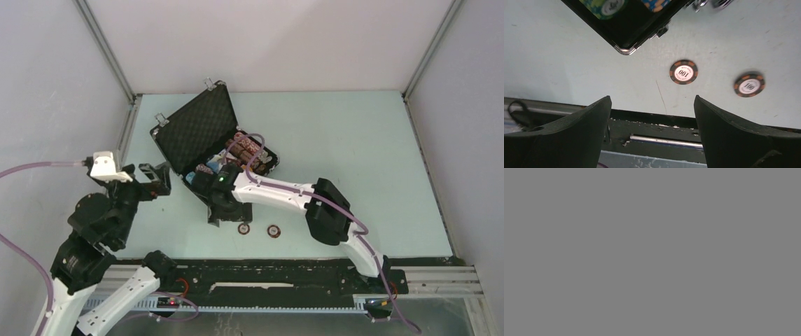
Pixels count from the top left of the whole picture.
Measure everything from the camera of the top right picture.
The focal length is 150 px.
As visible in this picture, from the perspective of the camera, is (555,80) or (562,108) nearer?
(555,80)

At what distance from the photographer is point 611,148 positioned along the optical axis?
1.155 ft

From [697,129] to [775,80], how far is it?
0.15 m

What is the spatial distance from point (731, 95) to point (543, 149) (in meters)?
0.24

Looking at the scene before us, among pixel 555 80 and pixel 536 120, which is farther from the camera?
pixel 536 120

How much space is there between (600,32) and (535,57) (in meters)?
0.14

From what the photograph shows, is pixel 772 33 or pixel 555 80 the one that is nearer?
pixel 772 33

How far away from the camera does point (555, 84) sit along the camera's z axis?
0.832 ft

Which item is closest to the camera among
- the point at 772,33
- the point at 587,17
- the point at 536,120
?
the point at 587,17

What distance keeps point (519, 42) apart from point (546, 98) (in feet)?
0.36

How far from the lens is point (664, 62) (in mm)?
211

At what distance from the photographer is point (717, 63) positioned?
0.669ft

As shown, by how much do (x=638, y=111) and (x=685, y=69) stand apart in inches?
4.70

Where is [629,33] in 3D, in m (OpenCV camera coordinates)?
(-0.026, -0.053, 0.160)

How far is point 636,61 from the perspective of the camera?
0.21 metres

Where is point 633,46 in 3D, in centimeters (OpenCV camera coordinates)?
(-2.2, -4.1, 16.3)

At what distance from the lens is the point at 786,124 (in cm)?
26.1

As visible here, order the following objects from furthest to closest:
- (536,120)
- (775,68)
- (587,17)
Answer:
(536,120) → (775,68) → (587,17)

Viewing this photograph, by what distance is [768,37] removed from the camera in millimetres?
177

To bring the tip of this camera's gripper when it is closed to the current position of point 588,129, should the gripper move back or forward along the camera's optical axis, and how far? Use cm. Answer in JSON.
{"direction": "back", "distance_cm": 5.2}

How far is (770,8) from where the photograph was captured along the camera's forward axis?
0.526 feet

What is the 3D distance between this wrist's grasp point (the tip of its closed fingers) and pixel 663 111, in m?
0.12

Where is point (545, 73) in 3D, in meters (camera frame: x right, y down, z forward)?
(-0.176, -0.016, 0.243)

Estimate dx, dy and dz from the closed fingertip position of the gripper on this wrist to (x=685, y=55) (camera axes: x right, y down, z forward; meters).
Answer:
(0.044, -0.055, 0.052)

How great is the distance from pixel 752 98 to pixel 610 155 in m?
0.33

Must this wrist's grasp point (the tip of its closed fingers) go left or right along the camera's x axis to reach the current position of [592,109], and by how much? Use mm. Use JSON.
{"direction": "left", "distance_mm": 42}

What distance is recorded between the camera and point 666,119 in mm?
285
